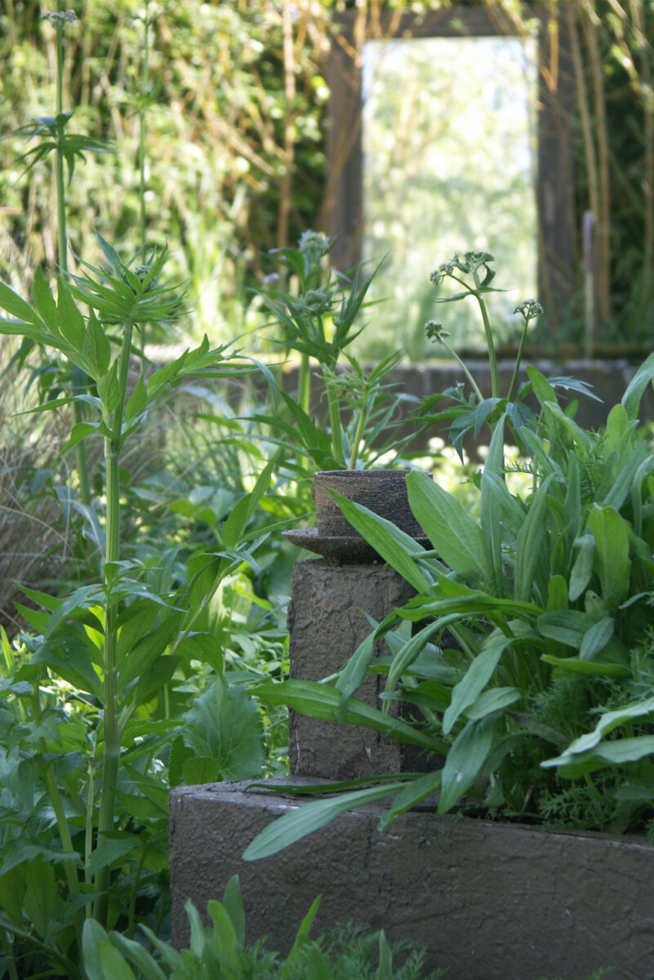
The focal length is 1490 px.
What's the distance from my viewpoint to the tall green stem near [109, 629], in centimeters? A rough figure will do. 187 cm.
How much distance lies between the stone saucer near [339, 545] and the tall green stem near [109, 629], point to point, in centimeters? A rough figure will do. 32 cm.
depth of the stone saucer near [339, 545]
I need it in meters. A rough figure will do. 1.95 m.
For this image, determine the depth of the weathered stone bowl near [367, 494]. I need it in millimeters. 1966 mm.
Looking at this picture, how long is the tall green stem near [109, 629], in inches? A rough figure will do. 30 in.
